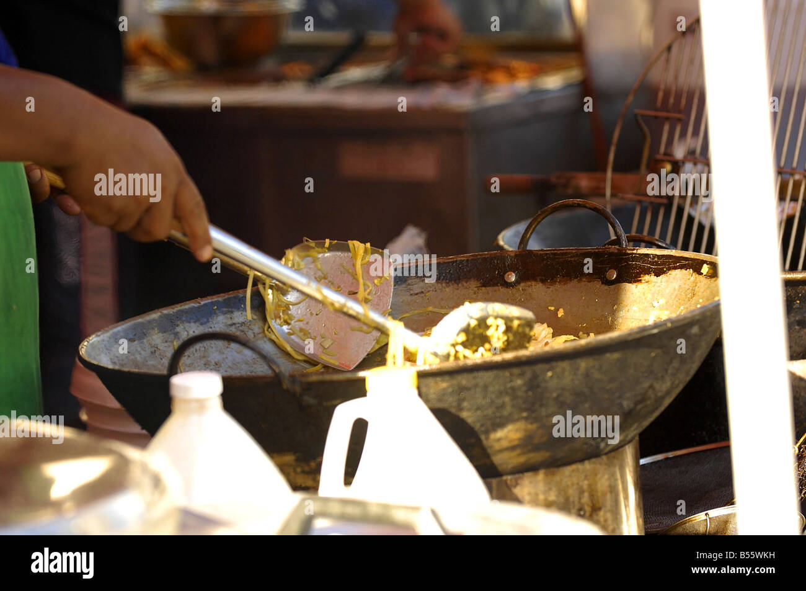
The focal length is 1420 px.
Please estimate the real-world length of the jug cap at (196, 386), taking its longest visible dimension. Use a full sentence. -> Taking its longest dimension, the jug cap at (196, 386) measures about 0.04 m.
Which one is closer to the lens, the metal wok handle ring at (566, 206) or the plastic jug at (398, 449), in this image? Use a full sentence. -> Between the metal wok handle ring at (566, 206) and the plastic jug at (398, 449), the one closer to the camera is the plastic jug.
